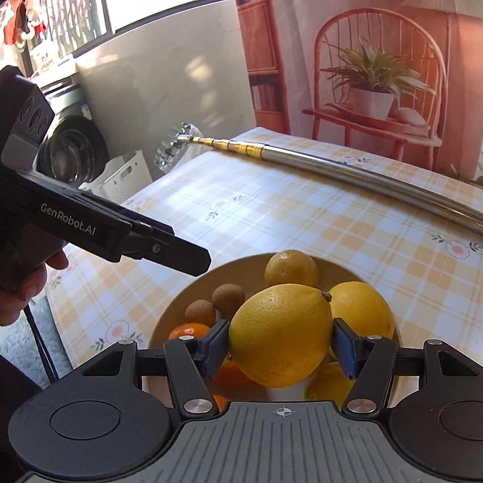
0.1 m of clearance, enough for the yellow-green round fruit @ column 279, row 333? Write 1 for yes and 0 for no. 1
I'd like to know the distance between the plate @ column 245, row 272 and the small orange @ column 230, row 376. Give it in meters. 0.104 m or so.
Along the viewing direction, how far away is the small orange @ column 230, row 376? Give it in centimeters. 18.8 cm.
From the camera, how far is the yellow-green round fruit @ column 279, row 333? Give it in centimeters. 11.3 cm or so.
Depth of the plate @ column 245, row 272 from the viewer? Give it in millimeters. Roughly 261 mm from the viewpoint.
